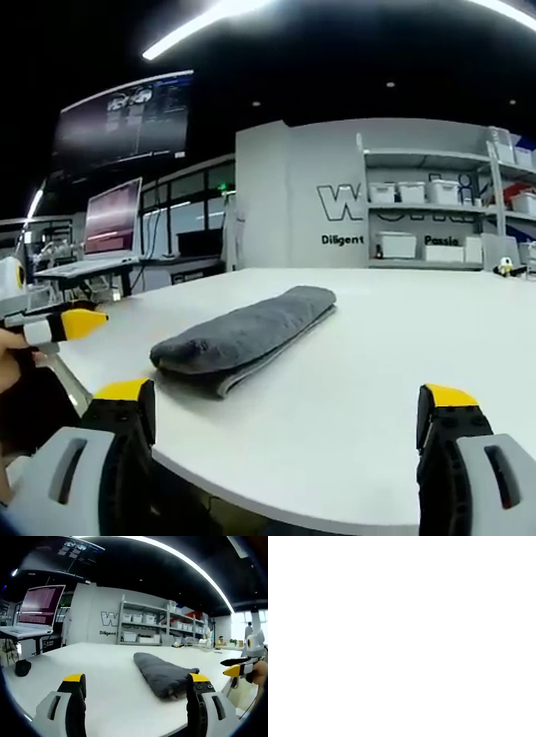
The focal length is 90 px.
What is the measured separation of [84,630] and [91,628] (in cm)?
28.5

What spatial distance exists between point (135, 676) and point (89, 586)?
3.163 m

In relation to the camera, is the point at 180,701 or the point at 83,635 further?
the point at 83,635

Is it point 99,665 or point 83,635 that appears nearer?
point 99,665

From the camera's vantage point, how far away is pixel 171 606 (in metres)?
2.855

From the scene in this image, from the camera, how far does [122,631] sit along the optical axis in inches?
116.07

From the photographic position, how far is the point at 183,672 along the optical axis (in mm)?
196

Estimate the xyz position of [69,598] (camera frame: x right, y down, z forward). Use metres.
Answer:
(-2.644, -1.507, 2.577)

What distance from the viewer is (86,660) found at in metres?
0.380

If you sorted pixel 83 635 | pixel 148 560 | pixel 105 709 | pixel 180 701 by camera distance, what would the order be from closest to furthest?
pixel 105 709 < pixel 180 701 < pixel 148 560 < pixel 83 635

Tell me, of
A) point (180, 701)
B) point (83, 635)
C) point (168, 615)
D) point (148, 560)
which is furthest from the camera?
point (168, 615)

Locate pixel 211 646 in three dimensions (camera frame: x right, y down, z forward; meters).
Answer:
(1.042, 0.138, 0.880)

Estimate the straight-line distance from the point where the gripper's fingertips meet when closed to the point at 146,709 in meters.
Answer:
0.091

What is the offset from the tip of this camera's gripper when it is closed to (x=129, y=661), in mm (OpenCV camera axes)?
(-28, 86, 334)

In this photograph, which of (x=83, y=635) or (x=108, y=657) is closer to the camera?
(x=108, y=657)

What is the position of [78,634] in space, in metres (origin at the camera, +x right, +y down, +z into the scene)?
(-1.737, -0.063, 2.289)

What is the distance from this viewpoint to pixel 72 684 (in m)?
0.067

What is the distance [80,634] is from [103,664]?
8.123 feet

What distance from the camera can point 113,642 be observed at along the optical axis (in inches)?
113.45

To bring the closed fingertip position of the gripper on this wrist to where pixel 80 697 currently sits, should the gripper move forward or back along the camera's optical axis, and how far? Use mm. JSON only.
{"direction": "back", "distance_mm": 69}

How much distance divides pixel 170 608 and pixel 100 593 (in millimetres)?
2507

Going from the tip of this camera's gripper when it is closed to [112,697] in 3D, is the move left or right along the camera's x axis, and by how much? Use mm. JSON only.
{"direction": "left", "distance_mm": 48}

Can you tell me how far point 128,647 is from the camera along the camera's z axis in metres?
1.064

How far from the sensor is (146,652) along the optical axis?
2.543 feet

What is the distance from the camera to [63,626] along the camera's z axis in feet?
6.116

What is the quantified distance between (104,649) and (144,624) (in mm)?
1936

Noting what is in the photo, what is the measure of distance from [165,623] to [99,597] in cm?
266.9
